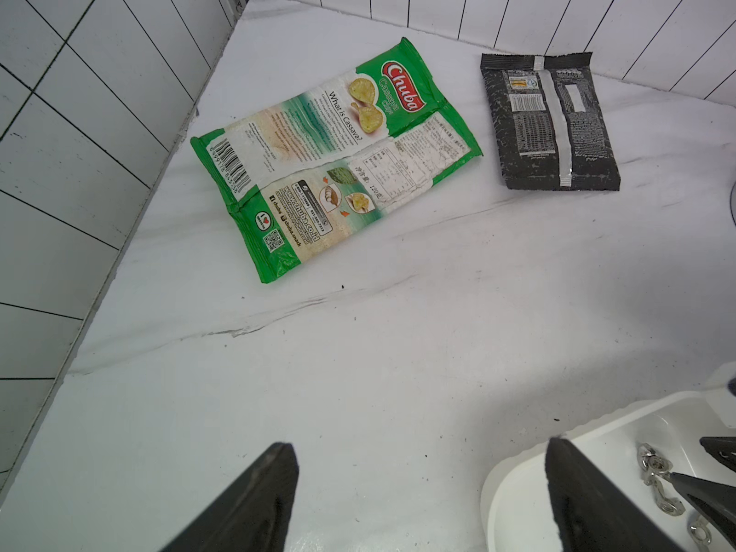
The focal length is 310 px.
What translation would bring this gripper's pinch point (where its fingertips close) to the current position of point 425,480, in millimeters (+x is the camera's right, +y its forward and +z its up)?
(43, 187, -127)

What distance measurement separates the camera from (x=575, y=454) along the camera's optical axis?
2.95 inches

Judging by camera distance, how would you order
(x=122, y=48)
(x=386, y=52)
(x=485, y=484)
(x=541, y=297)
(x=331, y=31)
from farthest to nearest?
(x=331, y=31)
(x=386, y=52)
(x=122, y=48)
(x=541, y=297)
(x=485, y=484)

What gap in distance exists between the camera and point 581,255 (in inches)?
13.21

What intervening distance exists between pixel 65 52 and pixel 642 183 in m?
0.62

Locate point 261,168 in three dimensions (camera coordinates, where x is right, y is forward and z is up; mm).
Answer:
(-109, 342, 106)

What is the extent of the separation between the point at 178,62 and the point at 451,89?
33.9 centimetres

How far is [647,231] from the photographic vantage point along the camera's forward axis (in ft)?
1.12

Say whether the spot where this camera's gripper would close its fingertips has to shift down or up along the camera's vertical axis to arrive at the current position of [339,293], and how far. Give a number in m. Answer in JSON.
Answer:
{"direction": "up", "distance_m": 0.033}

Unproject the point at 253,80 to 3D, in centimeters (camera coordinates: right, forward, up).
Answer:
(-14.0, 40.7, 22.9)

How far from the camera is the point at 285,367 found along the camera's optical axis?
1.029 feet

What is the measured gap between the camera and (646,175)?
362 millimetres

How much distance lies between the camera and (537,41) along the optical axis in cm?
40.3

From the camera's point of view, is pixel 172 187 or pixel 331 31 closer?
pixel 172 187

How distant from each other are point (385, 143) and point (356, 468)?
32.7cm

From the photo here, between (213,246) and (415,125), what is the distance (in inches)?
10.43

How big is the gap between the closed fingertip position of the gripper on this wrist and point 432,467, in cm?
22.9

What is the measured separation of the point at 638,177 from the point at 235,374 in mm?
522

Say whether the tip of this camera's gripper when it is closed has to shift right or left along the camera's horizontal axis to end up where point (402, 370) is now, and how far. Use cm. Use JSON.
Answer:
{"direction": "right", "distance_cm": 2.5}

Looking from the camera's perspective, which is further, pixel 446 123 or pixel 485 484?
pixel 446 123

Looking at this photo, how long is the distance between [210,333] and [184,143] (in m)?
0.21

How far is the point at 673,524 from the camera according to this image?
0.26m

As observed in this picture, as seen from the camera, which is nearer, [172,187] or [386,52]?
[172,187]

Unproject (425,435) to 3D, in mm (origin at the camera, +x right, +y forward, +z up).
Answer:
(57, 292, -144)

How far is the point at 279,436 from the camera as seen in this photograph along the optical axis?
297 mm

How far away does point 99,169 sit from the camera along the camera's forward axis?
0.35m

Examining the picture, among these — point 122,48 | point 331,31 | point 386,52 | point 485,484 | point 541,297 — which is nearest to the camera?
point 485,484
